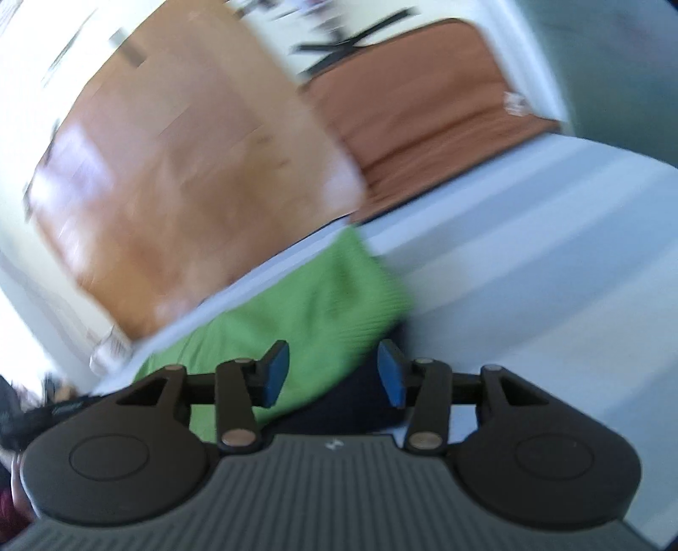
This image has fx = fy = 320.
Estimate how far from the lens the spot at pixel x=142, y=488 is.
4 cm
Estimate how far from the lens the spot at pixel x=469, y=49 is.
36 cm
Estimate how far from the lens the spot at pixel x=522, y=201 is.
26 cm
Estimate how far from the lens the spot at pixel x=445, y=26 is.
35 cm
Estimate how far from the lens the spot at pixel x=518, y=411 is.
6 cm
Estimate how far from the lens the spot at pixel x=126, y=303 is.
60 cm
